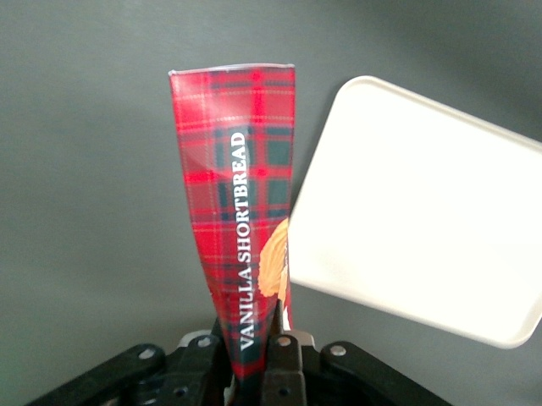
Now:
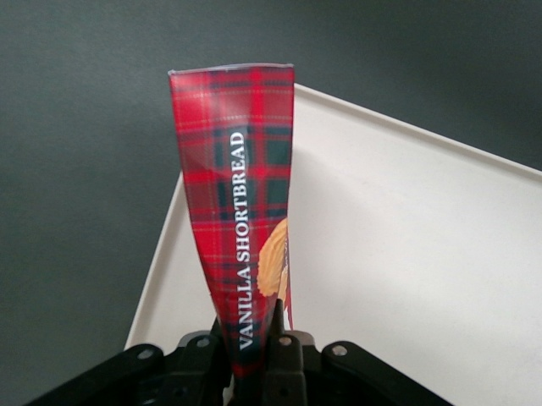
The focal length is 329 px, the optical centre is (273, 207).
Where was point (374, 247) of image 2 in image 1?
[425, 189]
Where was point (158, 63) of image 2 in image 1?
[302, 69]
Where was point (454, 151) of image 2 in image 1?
[480, 131]
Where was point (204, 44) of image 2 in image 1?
[331, 57]
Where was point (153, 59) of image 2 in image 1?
[299, 67]
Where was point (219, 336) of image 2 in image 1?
on the gripper
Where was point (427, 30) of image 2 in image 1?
[472, 51]
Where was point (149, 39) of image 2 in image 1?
[297, 53]
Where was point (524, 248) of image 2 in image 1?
[515, 192]
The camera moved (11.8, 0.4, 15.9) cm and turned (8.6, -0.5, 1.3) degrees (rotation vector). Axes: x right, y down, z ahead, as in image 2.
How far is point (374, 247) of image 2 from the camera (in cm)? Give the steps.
Same point in image 1: (425, 189)
Lens distortion: small
Without the rotation = (425, 189) rotated by (-8.6, 0.5, -1.3) degrees = (429, 235)
Shift in x = 429 - 374 = 55 px
Pixels from centre = 429 - 273 = 156 px
Depth = (focal length × move right - pixels from centre × move ahead) / shift = (329 × 11.8 - 156 × 15.9) / 55 = (3882.2 - 2480.4) / 55 = 1401.8 / 55 = 25.5 cm
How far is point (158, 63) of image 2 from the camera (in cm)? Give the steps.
Same point in image 1: (302, 69)
Lens distortion: small
Without the rotation = (302, 69) rotated by (-8.6, 0.5, -1.3) degrees = (301, 123)
Shift in x = 301 - 158 = 143 px
Pixels from centre = 301 - 273 = 28 px
Depth = (focal length × move right - pixels from centre × move ahead) / shift = (329 × 11.8 - 28 × 15.9) / 143 = (3882.2 - 445.2) / 143 = 3437 / 143 = 24.0 cm
